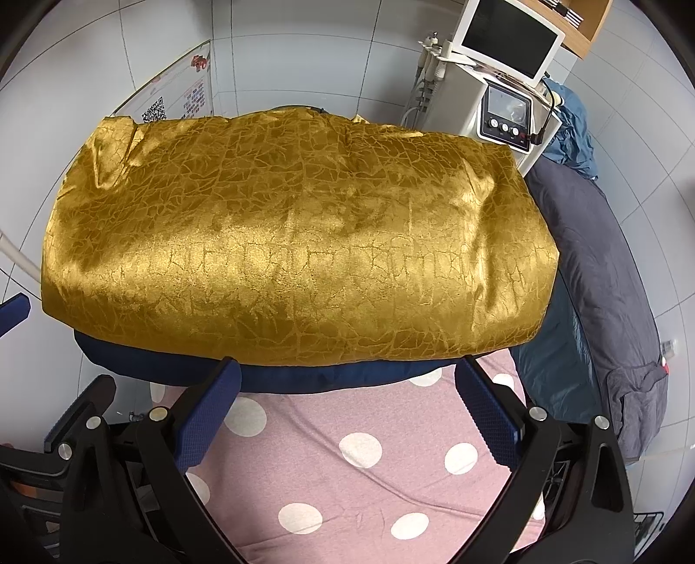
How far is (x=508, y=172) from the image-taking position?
27.3 cm

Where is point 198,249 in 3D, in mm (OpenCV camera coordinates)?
(-105, -23, 167)

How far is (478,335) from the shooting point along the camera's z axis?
23.3 centimetres

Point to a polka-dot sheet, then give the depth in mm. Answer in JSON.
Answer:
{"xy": [348, 456], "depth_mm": 403}

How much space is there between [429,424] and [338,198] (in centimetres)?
44.7

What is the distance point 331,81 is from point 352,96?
0.128 m

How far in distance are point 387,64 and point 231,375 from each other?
1.313 meters

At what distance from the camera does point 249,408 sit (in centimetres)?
41.7

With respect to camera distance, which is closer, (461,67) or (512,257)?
(512,257)

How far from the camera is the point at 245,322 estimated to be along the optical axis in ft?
0.583

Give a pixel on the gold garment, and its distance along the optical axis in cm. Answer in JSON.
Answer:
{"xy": [296, 243], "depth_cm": 18.3}

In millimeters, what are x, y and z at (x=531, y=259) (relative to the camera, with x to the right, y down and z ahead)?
(197, -24, 237)

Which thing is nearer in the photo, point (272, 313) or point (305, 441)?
point (272, 313)

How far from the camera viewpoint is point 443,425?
0.443m

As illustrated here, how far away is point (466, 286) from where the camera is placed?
0.224 meters

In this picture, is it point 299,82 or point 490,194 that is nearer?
point 490,194

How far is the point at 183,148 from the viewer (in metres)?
0.207

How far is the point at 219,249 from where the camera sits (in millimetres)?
171

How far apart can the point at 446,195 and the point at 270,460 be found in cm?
48.1

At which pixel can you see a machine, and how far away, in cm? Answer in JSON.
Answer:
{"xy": [500, 100], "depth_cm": 58.4}
